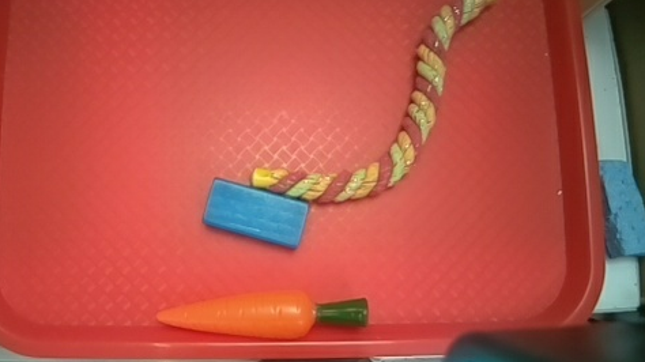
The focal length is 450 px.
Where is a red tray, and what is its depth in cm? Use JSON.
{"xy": [139, 17], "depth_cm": 29.5}
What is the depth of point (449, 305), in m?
0.288
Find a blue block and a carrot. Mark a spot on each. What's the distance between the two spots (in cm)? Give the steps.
Blue block: at (255, 212), depth ≈ 27.6 cm
Carrot: at (260, 315), depth ≈ 26.8 cm
Offset in the image plane ≈ 6.1 cm
Depth offset = 27.6 − 26.8 = 0.8 cm
Total distance = √(offset in the image plane² + depth offset²) = √(6.1² + 0.8²) = 6.2 cm
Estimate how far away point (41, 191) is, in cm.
28.7
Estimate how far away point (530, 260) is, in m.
0.291
